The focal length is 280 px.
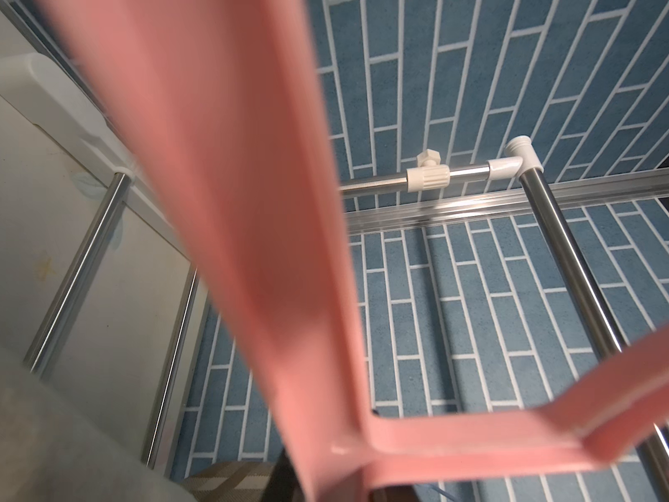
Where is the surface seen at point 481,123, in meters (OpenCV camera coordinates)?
(0.204, -0.165, 0.400)

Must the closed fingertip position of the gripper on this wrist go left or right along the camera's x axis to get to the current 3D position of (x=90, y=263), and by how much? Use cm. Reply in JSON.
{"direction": "left", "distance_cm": 26.8}

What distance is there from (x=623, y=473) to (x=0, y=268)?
26.49 inches

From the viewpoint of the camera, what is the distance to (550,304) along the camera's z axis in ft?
1.44

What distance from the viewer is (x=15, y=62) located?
9.32 inches

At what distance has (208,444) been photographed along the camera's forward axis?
18.01 inches

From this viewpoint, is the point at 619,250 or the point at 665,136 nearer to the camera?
the point at 665,136

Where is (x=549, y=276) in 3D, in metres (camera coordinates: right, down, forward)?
(0.348, 0.039, 0.461)

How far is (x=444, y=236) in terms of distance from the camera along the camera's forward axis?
0.53 meters

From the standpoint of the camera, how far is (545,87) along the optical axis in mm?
363

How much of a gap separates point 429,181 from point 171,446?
0.51 meters

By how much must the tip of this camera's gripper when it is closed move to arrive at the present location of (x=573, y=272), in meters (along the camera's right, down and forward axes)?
(0.216, -0.036, 0.163)

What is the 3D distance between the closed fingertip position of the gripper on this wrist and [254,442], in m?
0.45

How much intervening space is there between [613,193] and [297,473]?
26.01 inches

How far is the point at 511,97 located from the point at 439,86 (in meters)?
0.10

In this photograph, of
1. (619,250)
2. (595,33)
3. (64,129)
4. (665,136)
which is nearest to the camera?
(64,129)

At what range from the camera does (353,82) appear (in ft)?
1.17

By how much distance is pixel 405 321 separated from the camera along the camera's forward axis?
46.2 centimetres

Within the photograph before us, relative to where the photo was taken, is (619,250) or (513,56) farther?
(619,250)

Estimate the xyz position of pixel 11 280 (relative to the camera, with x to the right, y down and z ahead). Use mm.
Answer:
(-283, 24, 242)

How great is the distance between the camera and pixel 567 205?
50.9 centimetres

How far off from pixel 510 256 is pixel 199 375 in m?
0.60

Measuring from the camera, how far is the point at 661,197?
19.49 inches

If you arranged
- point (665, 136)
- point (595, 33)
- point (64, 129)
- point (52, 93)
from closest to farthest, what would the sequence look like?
point (52, 93), point (64, 129), point (595, 33), point (665, 136)

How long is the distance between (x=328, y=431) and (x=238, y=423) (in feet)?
1.71

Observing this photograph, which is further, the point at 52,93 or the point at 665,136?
the point at 665,136

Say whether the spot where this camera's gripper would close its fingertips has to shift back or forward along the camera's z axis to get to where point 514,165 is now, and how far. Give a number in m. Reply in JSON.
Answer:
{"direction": "forward", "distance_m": 0.235}
